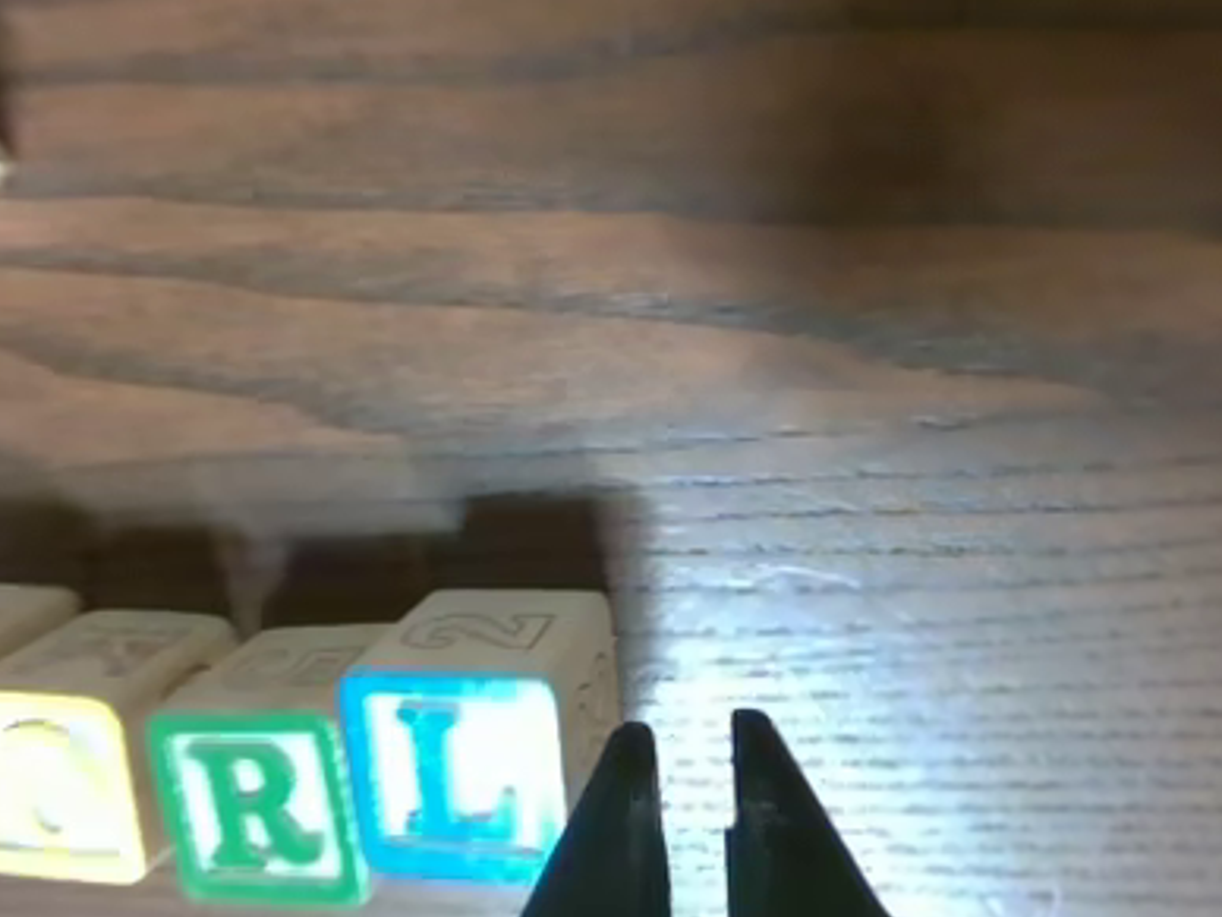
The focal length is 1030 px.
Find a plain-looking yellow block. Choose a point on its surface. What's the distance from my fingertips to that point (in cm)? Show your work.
Where the fingertips would meet: pixel (662, 802), depth: about 9.5 cm
Plain-looking yellow block: pixel (48, 716), depth: about 14.6 cm
Ahead = object depth - fingertip depth = 14.6 - 9.5 = 5.1 cm
Right of the fingertips: about -8.9 cm
Down from the fingertips: about 0.7 cm
Straight-line distance = sqrt(ahead^2 + right^2 + down^2) = sqrt(5.1^2 + (-8.9)^2 + 0.7^2) = 10.3 cm
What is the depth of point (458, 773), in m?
0.132
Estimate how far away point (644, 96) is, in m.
0.141
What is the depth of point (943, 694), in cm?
15.1
